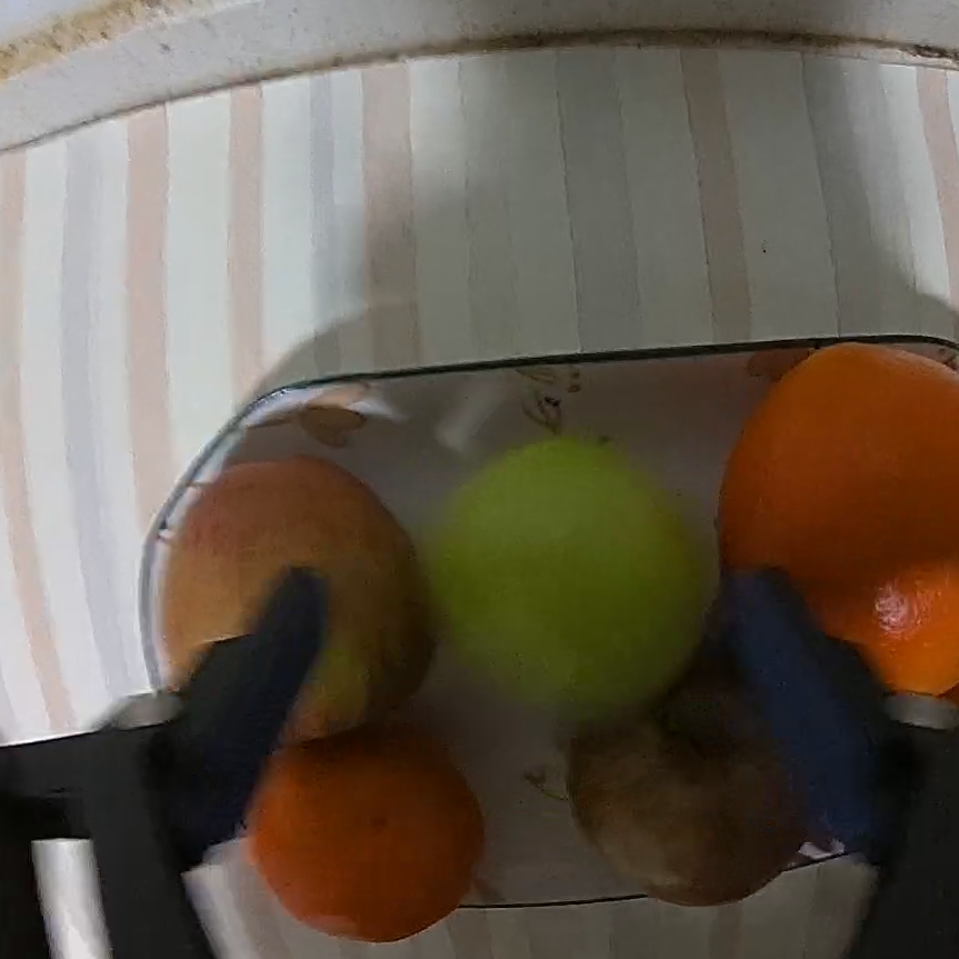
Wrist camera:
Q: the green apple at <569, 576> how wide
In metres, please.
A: 0.060 metres
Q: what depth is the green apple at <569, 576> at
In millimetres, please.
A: 127 millimetres
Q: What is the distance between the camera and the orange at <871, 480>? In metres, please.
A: 0.114 metres
